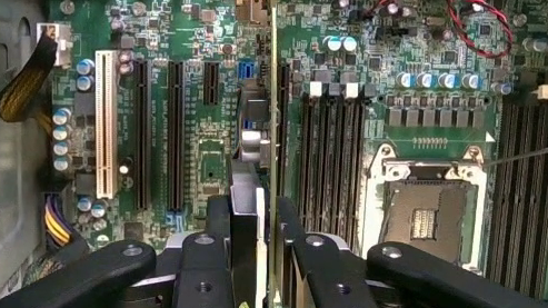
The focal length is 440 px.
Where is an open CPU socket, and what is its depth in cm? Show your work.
Location: (428, 219)
Edges: (364, 203), (484, 209)
Span in the image = √((484 - 364)² + (209 - 203)²) = 120 px
Physical span ≈ 7.8 cm
Depth = focal length · physical span / span in the image = 440 · 7.8 / 120 = 28.6 cm
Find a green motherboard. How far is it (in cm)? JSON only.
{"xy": [382, 57], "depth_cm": 26.2}
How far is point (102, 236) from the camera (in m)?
0.27
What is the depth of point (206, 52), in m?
0.26
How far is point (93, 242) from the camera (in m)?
0.27
